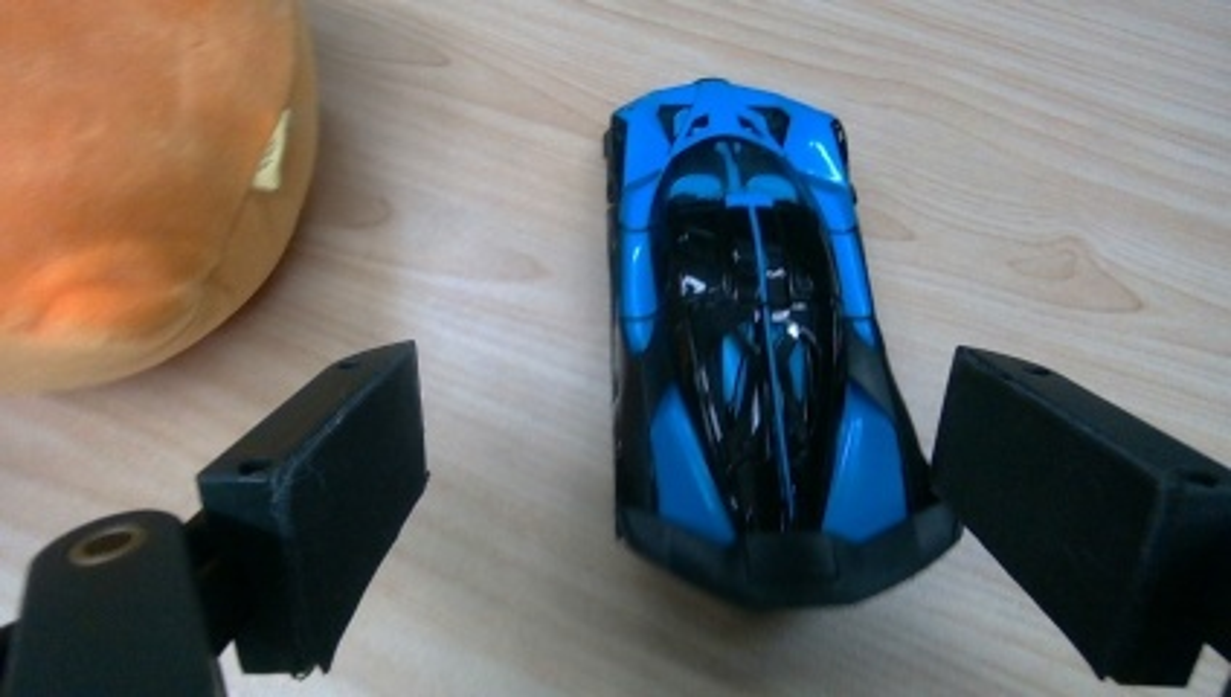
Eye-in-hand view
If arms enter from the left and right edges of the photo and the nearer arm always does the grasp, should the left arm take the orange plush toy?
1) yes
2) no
1
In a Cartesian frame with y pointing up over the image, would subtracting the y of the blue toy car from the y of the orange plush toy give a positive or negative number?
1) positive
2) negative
1
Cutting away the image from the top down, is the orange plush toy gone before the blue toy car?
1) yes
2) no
1
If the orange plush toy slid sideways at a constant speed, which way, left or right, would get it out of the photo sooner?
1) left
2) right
1
